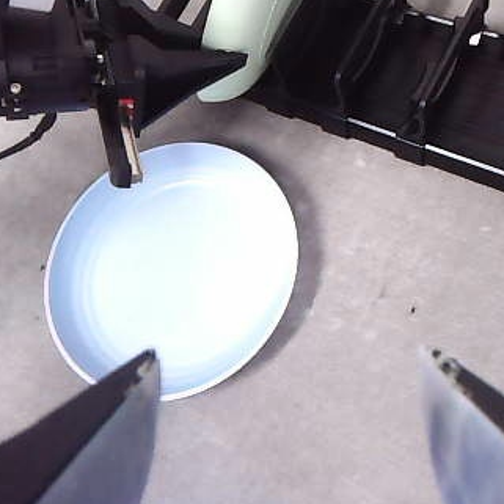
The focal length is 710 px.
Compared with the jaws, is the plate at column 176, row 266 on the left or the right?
Confirmed: left.
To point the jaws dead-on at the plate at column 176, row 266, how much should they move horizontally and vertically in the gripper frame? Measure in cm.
Shift 9.6 cm left and 14.9 cm down.
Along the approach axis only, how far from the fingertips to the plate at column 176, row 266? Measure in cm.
Close to 38.3 cm.
